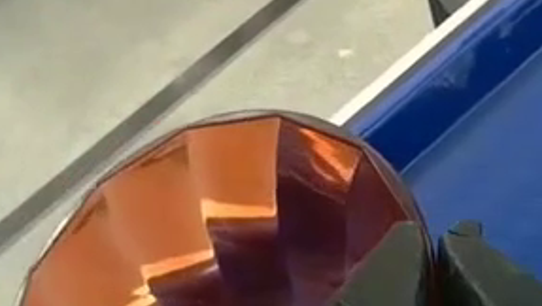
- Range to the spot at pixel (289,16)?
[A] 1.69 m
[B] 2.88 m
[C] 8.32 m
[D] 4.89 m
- A
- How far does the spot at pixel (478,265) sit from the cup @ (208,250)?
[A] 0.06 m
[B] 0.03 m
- A
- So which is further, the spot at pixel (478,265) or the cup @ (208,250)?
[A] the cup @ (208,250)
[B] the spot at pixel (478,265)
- A
